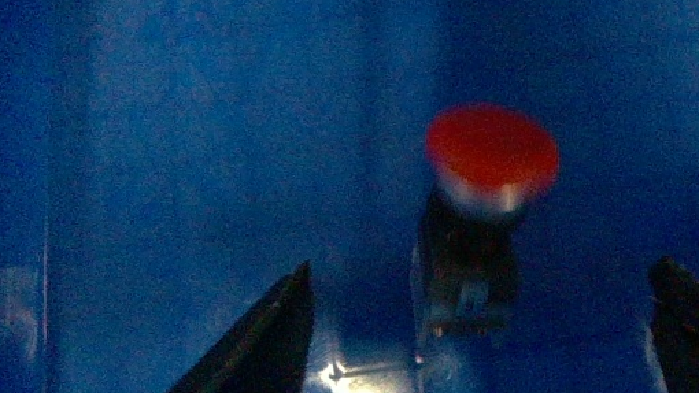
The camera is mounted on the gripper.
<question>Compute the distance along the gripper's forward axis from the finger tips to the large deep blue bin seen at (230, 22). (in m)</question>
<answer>0.181 m</answer>
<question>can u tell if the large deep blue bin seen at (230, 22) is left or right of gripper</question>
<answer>left</answer>
